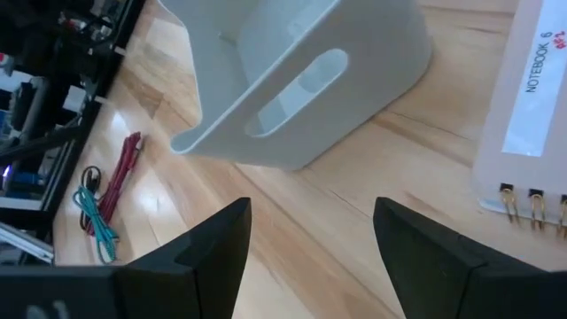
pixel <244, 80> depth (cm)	25
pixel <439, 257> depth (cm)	7
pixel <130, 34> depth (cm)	58
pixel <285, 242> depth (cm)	19
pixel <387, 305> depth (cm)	14
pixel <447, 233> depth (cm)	8
